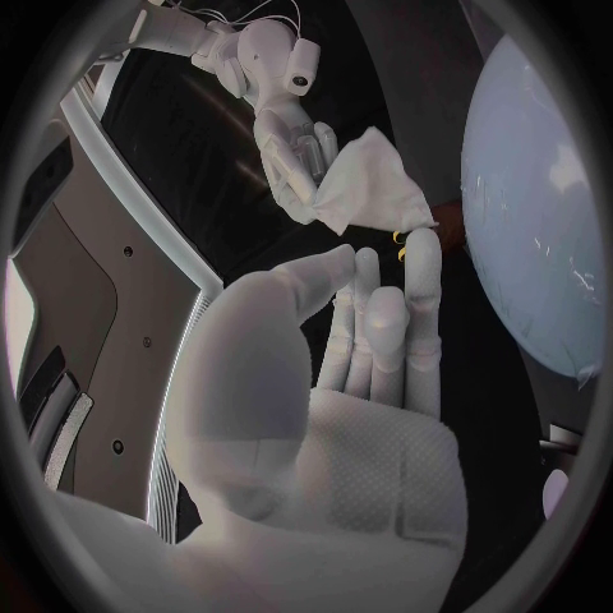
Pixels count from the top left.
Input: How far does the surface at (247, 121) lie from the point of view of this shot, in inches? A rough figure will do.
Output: About 29 inches from the camera.
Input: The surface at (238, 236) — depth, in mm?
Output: Approximately 1292 millimetres.
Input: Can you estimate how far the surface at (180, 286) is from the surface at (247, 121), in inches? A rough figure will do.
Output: About 45 inches apart.
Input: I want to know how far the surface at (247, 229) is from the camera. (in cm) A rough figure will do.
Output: Approximately 124 centimetres.
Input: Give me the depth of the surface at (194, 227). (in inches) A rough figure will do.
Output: It's about 49 inches away.
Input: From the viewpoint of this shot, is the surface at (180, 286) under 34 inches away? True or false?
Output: false
